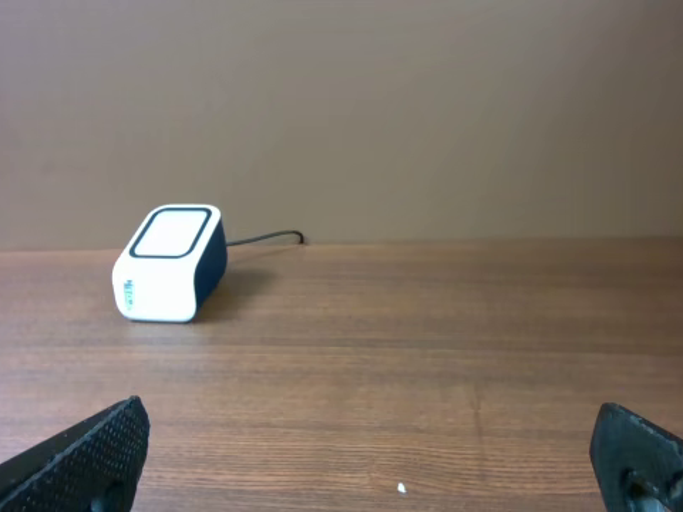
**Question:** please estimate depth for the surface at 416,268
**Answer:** 0.56 meters

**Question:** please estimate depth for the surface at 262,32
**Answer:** 0.53 meters

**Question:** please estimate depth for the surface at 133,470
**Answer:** 0.09 meters

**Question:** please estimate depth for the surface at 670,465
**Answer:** 0.07 meters

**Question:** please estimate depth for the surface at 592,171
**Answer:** 0.57 meters

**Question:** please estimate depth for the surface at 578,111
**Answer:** 0.54 meters

